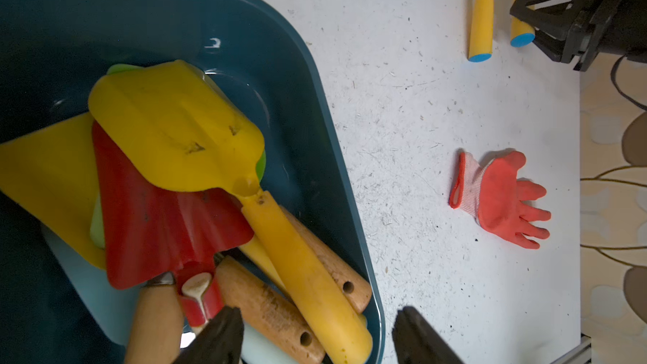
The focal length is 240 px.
### Suppose the lens is sharp at the distance of the red glove. Is the yellow shovel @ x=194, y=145 blurry from being in front of the focus or behind the focus?
in front of the focus

### After rotating the frame by 180°, which direction from the red glove, right or left, would you look to find the yellow shovel?
right

### To help a person at the camera spot the red glove, should I tell them it's left or right of the yellow shovel?
right

